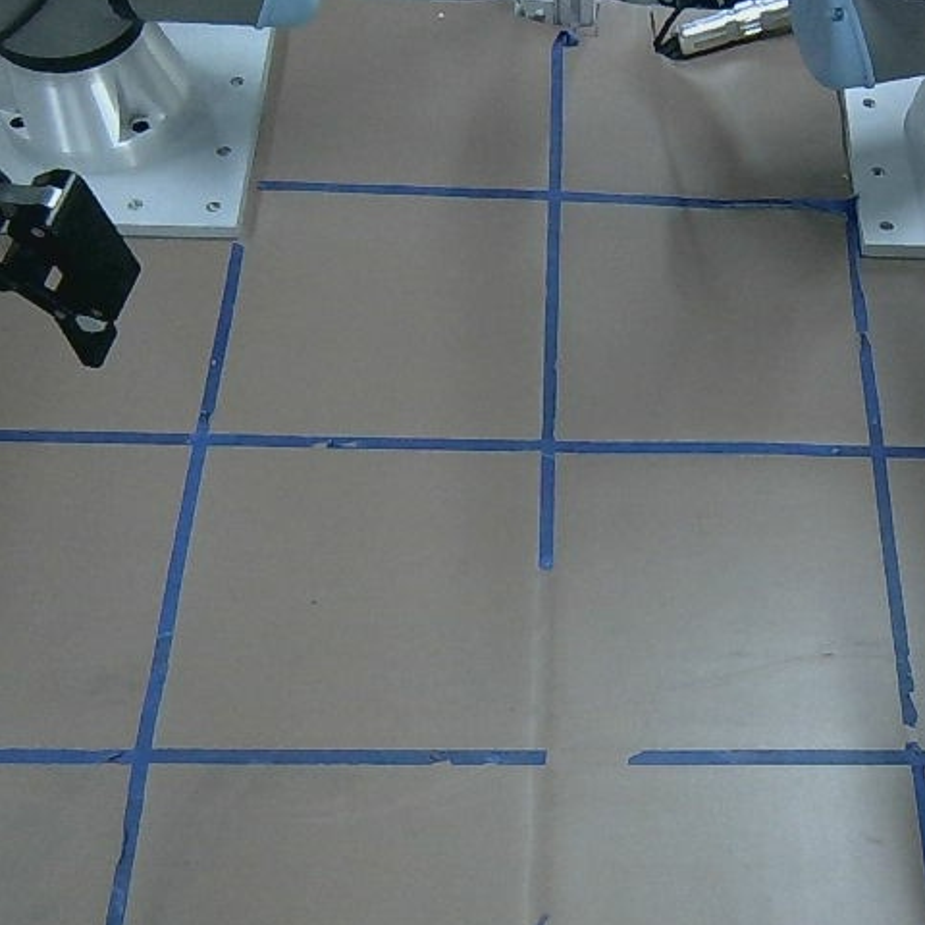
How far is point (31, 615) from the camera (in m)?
0.89
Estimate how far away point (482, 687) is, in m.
0.87
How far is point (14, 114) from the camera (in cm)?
104.4
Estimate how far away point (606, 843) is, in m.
0.83
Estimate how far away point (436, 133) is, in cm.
112.1
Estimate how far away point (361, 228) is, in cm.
106.2
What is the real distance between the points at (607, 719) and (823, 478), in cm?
24.2
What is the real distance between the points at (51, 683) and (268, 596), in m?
0.14
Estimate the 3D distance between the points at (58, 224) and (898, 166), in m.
0.76
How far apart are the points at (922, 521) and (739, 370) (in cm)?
18.0
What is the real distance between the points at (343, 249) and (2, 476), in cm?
30.4
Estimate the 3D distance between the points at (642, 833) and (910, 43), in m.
0.57
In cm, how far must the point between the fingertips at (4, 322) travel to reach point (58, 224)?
11.8
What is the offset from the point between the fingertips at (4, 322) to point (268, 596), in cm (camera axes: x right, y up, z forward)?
3.0, -13.0, 30.6
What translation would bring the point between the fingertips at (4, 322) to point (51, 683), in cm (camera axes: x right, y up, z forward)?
-9.8, -18.5, 26.6
